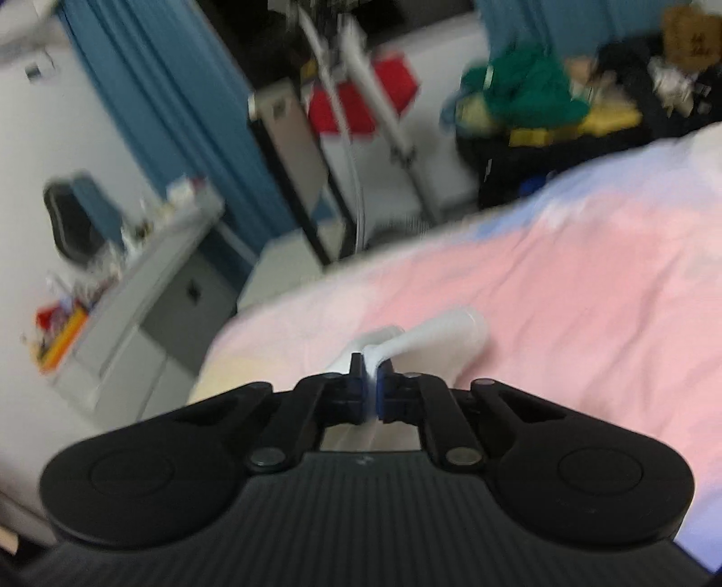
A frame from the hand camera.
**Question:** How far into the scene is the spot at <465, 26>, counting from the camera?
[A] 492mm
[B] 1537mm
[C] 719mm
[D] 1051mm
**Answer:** D

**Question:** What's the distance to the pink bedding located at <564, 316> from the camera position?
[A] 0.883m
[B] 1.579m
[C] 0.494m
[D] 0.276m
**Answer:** D

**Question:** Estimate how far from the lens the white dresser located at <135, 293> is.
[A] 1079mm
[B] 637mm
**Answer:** A

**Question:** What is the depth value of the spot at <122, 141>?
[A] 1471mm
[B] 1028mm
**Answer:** A

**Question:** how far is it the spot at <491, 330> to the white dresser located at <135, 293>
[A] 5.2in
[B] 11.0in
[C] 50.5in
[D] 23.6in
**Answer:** C

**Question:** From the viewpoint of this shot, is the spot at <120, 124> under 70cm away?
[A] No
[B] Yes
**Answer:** A

